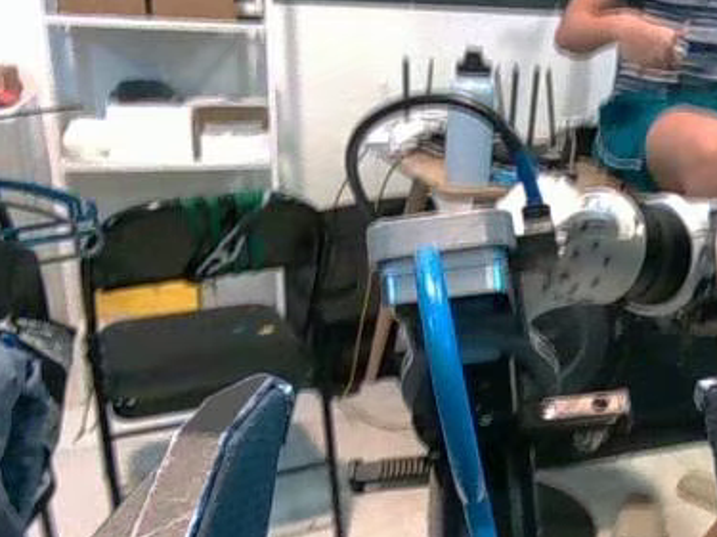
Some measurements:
Q1. Which lies at the greater depth: pixel (584, 253) or pixel (226, 257)?
A1. pixel (226, 257)

Q2. What's the distance from my viewpoint to pixel (226, 247) (centimetres)? Just the number.
A2. 133.8

Q3. From this vantage point, how far off is pixel (280, 400) (centimetres)? Just the number.
A3. 10.7

Q4. Which has the larger depth value, pixel (222, 249) or pixel (490, 388)?
A4. pixel (222, 249)

